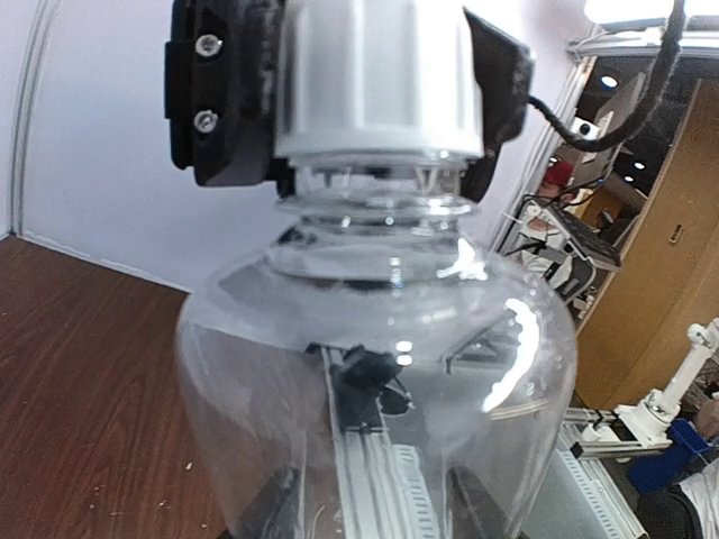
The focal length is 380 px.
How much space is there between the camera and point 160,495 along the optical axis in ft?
1.017

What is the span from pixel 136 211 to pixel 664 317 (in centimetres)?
279.9

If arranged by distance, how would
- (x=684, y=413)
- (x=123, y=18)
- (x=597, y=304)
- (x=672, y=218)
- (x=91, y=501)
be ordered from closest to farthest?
1. (x=91, y=501)
2. (x=123, y=18)
3. (x=684, y=413)
4. (x=672, y=218)
5. (x=597, y=304)

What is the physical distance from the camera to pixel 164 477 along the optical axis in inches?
13.05

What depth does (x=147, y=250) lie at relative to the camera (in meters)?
0.659

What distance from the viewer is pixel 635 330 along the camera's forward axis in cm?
221.9

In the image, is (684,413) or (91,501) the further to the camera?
(684,413)

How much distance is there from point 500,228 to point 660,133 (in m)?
4.306

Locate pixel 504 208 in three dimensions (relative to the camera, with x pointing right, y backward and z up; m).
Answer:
(0.276, -0.729, 0.148)

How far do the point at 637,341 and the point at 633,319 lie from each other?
183mm

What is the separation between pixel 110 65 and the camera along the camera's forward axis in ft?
1.619

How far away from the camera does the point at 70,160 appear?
0.551m

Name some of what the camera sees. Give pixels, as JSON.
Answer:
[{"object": "white cap", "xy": [382, 79]}]

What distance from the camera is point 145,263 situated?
26.36 inches

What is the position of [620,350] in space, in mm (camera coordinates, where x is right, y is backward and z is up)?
(1817, -2293, -506)

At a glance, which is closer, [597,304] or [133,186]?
[133,186]

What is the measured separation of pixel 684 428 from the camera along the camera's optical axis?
1666 mm

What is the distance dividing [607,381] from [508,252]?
2.269 m
